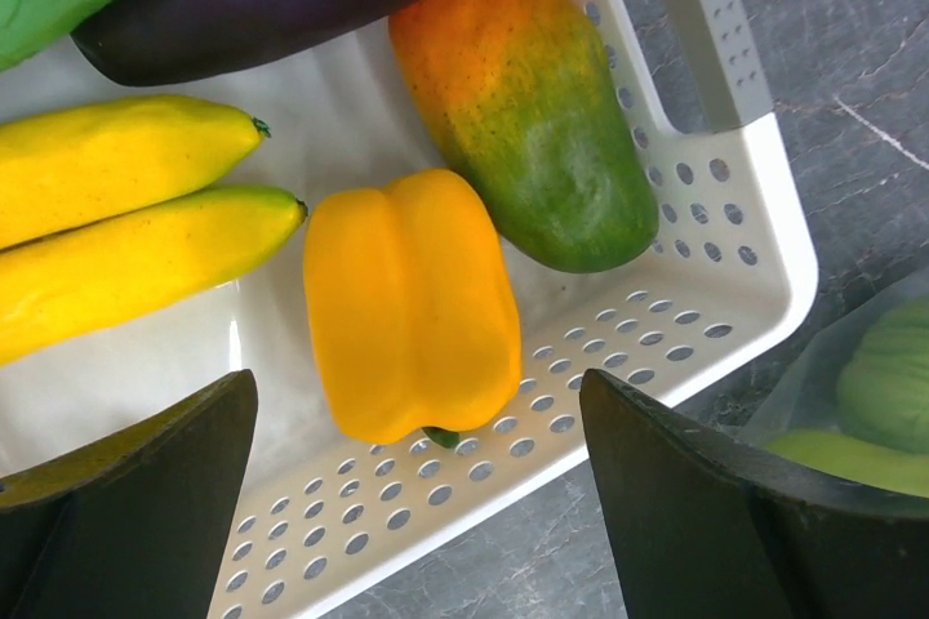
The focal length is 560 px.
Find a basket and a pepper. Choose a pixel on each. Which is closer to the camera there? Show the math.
Basket: pixel (350, 506), depth ≈ 18.7 cm
Pepper: pixel (410, 299), depth ≈ 15.5 cm
Comparison: 15.5 < 18.7
Closer: pepper
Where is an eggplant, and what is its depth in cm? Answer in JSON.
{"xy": [152, 41], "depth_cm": 15.8}
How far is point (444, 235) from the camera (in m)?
0.16
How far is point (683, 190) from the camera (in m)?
0.19
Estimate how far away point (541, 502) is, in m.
0.26
